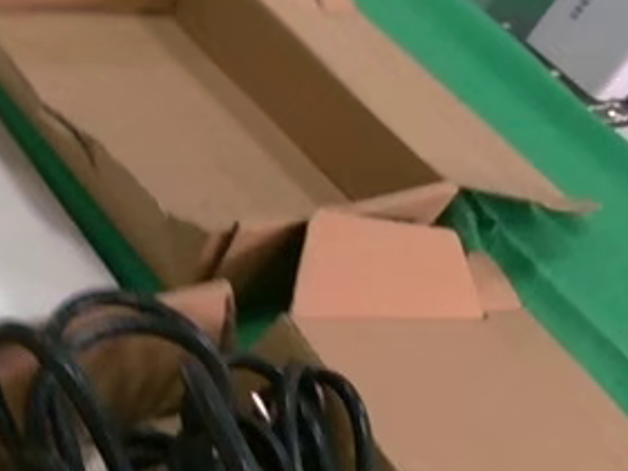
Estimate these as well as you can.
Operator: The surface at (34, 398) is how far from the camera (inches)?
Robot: approx. 9.7 in
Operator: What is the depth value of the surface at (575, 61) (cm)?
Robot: approx. 258.2 cm
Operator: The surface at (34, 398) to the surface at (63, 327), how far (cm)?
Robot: approx. 2.4 cm
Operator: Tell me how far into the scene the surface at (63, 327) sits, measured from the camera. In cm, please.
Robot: approx. 25.8 cm
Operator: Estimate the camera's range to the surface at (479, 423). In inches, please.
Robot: approx. 15.9 in
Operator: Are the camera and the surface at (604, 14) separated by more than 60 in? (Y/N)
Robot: Y
